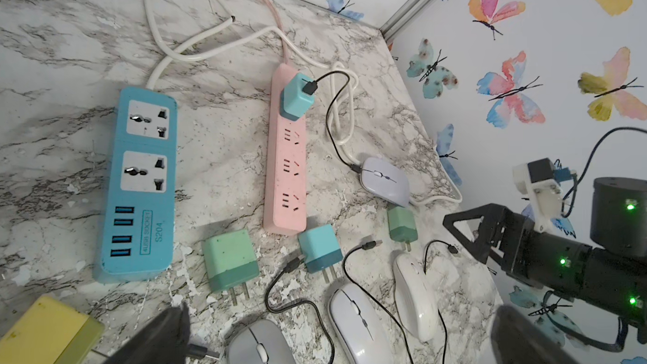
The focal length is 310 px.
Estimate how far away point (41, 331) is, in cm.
19.5
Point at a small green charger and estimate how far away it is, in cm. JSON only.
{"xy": [230, 257], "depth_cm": 29.2}
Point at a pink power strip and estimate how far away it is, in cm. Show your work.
Position in the image: (285, 162)
Endpoints: (268, 148), (305, 150)
Span in the image = √((305 - 268)² + (150 - 148)²) = 37 px
Actual span ≈ 4.8 cm
Depth = focal length · actual span / span in the image = 310 · 4.8 / 37 = 40.2 cm
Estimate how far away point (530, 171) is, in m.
0.382
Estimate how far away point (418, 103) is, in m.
0.833
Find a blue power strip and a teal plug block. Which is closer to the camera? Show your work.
Blue power strip: at (137, 230), depth ≈ 25.0 cm
Teal plug block: at (319, 245), depth ≈ 36.4 cm
Comparison: 25.0 < 36.4
Answer: blue power strip
